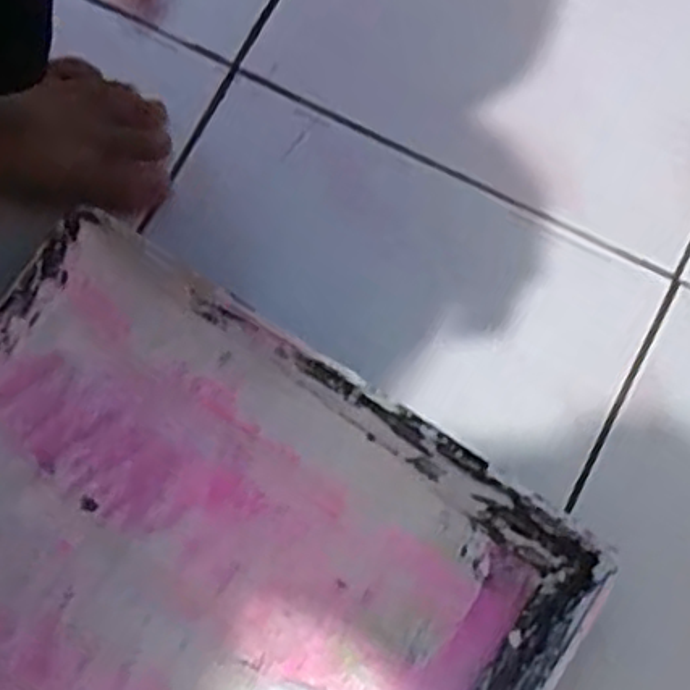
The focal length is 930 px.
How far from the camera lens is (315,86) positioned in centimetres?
61.3

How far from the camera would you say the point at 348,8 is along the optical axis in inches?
25.07

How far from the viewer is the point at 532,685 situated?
44.6 centimetres

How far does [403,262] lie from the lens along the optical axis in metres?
0.60

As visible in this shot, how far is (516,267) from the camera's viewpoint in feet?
1.93

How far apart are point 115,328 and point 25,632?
0.17 metres

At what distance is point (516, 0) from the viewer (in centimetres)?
63.1

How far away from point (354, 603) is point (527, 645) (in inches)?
3.73

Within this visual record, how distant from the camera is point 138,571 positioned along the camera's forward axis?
488 mm

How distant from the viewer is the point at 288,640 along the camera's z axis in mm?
491

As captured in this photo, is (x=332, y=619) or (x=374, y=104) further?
(x=374, y=104)

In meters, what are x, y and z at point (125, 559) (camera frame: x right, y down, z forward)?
(-0.119, 0.116, 0.489)

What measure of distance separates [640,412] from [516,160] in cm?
17.1

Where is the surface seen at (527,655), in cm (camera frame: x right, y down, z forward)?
(9.5, 16.1, 47.5)

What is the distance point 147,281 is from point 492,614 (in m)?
0.27

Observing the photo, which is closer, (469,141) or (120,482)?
(120,482)

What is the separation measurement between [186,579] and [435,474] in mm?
147

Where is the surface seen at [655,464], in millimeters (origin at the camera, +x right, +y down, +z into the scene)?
(185, 73, 567)

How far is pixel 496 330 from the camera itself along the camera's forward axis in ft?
1.93

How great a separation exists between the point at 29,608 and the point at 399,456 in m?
0.21
